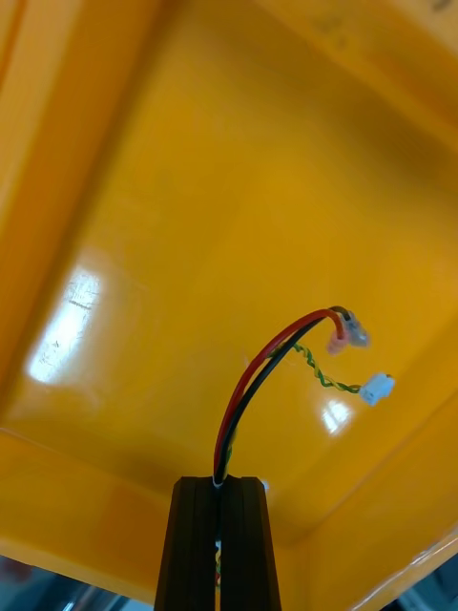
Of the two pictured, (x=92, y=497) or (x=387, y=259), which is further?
(x=92, y=497)

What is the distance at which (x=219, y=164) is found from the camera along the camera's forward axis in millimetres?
196

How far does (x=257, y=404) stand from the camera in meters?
0.258

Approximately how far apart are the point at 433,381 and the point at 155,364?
18.5 centimetres

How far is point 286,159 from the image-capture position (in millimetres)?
196

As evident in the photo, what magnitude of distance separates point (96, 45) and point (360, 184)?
13.9 cm

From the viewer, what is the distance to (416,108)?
7.25 inches

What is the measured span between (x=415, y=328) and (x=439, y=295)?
0.025 meters

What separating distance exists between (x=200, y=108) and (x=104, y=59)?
0.169 feet

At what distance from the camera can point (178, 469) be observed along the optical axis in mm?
285

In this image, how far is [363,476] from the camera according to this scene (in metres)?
0.287

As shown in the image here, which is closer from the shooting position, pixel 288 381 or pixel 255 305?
pixel 255 305

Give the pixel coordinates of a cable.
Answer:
[263,373]

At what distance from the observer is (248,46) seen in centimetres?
17.5

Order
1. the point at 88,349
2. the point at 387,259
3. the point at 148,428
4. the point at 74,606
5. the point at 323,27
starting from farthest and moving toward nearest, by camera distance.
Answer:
1. the point at 74,606
2. the point at 148,428
3. the point at 88,349
4. the point at 387,259
5. the point at 323,27

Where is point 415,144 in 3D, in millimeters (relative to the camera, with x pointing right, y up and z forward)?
(100, 83, 192)

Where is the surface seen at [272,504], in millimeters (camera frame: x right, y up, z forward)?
(41, -160, 300)

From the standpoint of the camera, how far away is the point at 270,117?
18.7cm
